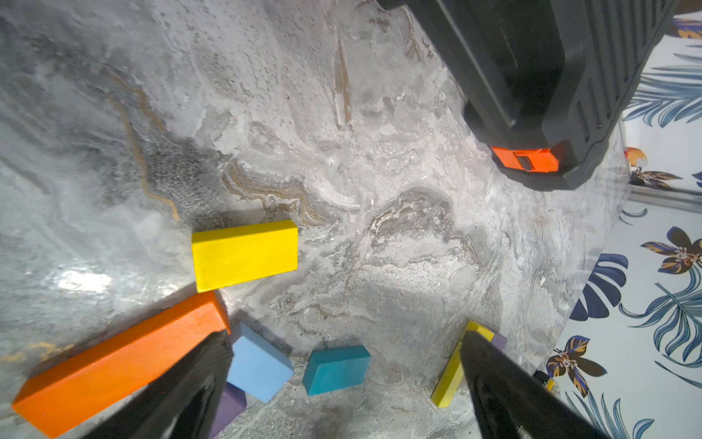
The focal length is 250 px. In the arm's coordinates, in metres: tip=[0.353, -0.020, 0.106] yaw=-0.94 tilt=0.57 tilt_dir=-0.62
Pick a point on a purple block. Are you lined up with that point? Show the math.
Purple block: at (227, 406)
Going straight down, the gripper lands at: (282, 258)
Gap right in the picture ≈ -0.045 m
Gap up in the picture ≈ -0.094 m
Picture right, in the arm's axes = (cos(yaw), sin(yaw)) = (cos(-0.94), sin(-0.94)) = (0.590, -0.808)
Picture up, in the arm's axes = (-sin(yaw), cos(yaw)) = (0.808, 0.590)
Move = gap right * picture right + gap up * picture up = -0.045 * (0.590, -0.808) + (-0.094) * (0.808, 0.590) = (-0.103, -0.019) m
Goal = tip + move = (0.353, -0.020) + (-0.103, -0.019) = (0.250, -0.039) m
Distance to move = sqrt((-0.103)^2 + (-0.019)^2) = 0.105 m
Lined up (within 0.02 m)? 0.105 >= 0.02, so no
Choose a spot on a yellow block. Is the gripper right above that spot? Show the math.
Yellow block: at (245, 254)
Going straight down, the gripper lands at: (282, 258)
Gap right in the picture ≈ -0.022 m
Gap up in the picture ≈ 0.007 m
Picture right, in the arm's axes = (cos(yaw), sin(yaw)) = (cos(-0.94), sin(-0.94)) = (0.590, -0.808)
Picture up, in the arm's axes = (-sin(yaw), cos(yaw)) = (0.808, 0.590)
Move = gap right * picture right + gap up * picture up = -0.022 * (0.590, -0.808) + 0.007 * (0.808, 0.590) = (-0.007, 0.022) m
Goal = tip + move = (0.353, -0.020) + (-0.007, 0.022) = (0.346, 0.002) m
Distance to move = sqrt((-0.007)^2 + 0.022^2) = 0.023 m
Lined up (within 0.02 m)? 0.023 >= 0.02, so no
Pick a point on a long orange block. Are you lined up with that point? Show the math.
Long orange block: at (113, 365)
Going straight down, the gripper lands at: (282, 258)
Gap right in the picture ≈ -0.092 m
Gap up in the picture ≈ -0.034 m
Picture right, in the arm's axes = (cos(yaw), sin(yaw)) = (cos(-0.94), sin(-0.94)) = (0.590, -0.808)
Picture up, in the arm's axes = (-sin(yaw), cos(yaw)) = (0.808, 0.590)
Move = gap right * picture right + gap up * picture up = -0.092 * (0.590, -0.808) + (-0.034) * (0.808, 0.590) = (-0.082, 0.054) m
Goal = tip + move = (0.353, -0.020) + (-0.082, 0.054) = (0.271, 0.034) m
Distance to move = sqrt((-0.082)^2 + 0.054^2) = 0.098 m
Lined up (within 0.02 m)? 0.098 >= 0.02, so no
